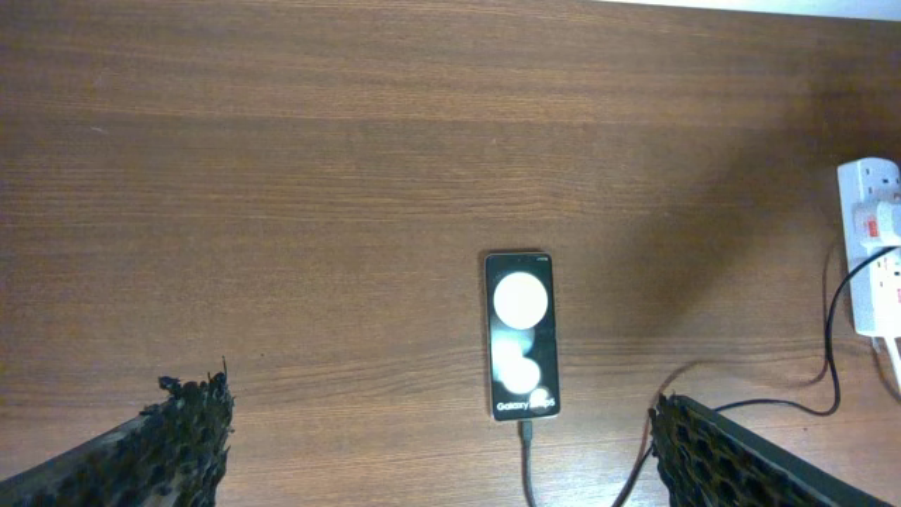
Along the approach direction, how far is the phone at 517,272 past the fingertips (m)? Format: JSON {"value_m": 0.338}
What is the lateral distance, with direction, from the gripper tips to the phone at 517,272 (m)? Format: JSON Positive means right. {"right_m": 0.067}
